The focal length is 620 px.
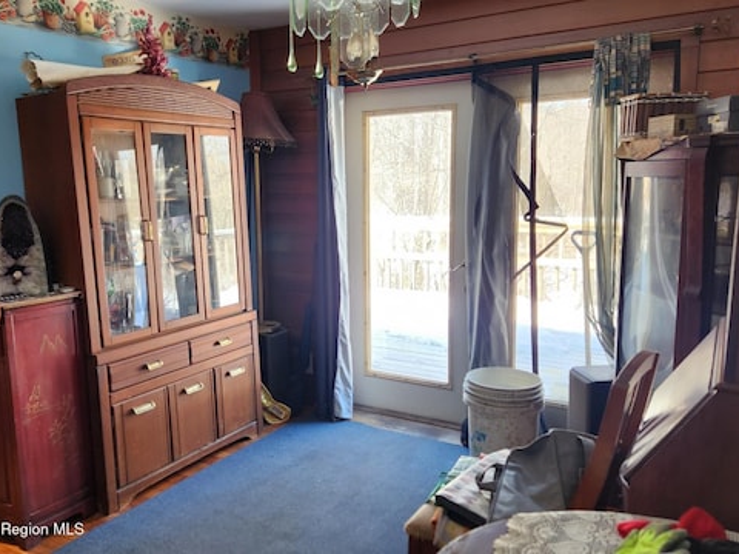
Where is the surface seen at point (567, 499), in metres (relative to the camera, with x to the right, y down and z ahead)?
(0.49, 0.55, 1.56)

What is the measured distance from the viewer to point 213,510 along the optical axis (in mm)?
2702

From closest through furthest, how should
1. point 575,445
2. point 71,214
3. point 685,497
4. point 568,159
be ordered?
point 685,497, point 575,445, point 71,214, point 568,159

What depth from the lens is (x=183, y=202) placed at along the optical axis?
3053 mm

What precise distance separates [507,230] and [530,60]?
0.85m

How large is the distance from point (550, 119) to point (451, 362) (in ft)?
4.69

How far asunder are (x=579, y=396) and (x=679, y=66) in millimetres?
1492

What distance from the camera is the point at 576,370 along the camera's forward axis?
2705mm

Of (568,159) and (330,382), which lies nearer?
(568,159)

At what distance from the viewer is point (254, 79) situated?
390cm

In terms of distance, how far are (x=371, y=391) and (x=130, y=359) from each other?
163 centimetres

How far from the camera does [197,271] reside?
10.2 feet

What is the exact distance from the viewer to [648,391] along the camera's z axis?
1553 millimetres

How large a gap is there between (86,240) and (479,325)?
1.99m

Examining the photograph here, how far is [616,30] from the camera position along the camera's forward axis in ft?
9.46

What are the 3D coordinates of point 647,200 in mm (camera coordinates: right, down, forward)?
(909, -250, 2087)

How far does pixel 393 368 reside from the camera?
383 cm

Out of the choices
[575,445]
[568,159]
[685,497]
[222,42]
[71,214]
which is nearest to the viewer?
[685,497]

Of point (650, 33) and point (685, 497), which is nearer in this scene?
point (685, 497)

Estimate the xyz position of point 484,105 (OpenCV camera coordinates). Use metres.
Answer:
(0.59, -0.88, 3.22)

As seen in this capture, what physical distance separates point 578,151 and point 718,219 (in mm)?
1426

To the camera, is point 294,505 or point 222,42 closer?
point 294,505

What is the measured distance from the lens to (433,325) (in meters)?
3.67
